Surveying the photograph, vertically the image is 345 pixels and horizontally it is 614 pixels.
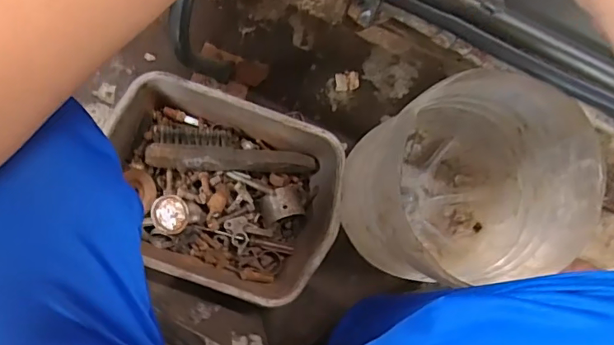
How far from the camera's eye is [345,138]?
82.6 cm

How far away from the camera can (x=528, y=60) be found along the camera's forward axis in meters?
0.569

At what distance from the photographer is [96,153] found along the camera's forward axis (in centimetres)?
31.6

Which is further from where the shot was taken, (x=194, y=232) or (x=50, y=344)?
(x=194, y=232)

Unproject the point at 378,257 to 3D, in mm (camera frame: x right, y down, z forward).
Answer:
(96, 122, 712)

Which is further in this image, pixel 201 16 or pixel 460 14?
pixel 201 16

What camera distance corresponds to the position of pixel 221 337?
75.1cm

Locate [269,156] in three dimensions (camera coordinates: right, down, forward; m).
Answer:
(-0.060, -0.023, 0.732)

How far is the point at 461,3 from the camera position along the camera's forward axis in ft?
1.791

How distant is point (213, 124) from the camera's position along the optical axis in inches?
29.43

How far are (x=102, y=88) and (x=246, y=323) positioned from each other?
1.448 feet

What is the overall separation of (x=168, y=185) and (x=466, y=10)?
43.3 cm

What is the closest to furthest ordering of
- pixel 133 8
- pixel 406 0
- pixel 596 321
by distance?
pixel 133 8, pixel 596 321, pixel 406 0

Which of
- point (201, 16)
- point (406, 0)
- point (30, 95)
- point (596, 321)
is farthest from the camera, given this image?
point (201, 16)

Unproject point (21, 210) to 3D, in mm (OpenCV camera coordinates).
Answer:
(-164, 21, 258)

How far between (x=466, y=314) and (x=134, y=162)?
509 mm

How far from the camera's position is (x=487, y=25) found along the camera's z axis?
21.99 inches

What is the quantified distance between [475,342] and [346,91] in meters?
0.537

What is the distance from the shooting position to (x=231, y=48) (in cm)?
80.8

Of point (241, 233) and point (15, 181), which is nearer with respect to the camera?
point (15, 181)

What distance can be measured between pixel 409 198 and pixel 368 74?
0.697ft

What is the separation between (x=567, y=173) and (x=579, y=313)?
34.8 centimetres

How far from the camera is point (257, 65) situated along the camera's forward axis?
0.813m
